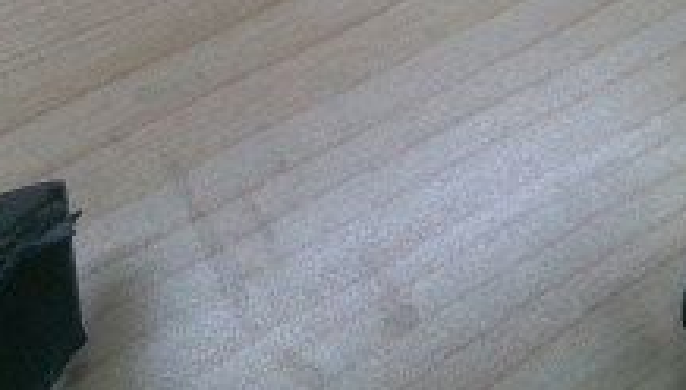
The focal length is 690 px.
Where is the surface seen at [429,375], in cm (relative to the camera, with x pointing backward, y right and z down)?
(-10.4, 1.3, 2.7)

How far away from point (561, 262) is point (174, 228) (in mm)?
62

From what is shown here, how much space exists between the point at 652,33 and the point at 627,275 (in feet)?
0.16

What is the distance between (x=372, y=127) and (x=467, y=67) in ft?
0.07

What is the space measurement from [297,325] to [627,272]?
5.3cm

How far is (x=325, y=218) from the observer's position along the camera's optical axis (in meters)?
0.11

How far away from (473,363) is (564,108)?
4.8cm

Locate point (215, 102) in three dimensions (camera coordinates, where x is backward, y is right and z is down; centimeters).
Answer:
(-11.9, -2.3, -1.6)

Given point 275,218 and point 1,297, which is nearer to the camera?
point 1,297

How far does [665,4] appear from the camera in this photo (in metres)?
0.13

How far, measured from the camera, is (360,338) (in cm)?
10.5

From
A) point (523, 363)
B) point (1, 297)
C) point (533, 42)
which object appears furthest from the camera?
point (533, 42)

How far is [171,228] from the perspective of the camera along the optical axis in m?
0.11

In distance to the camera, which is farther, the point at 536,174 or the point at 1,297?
the point at 536,174

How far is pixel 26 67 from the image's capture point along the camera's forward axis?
0.12 metres

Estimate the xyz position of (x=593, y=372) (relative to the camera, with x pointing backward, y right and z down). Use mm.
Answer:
(-105, 37, 27)

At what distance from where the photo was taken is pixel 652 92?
12.4 cm

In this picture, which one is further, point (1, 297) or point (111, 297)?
point (111, 297)

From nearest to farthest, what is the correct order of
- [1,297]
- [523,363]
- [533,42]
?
[1,297] → [523,363] → [533,42]

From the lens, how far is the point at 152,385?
101 millimetres

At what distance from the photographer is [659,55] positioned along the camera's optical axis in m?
0.13

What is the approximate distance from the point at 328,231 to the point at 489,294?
2.7 cm

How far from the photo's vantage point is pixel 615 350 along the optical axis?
0.11 meters
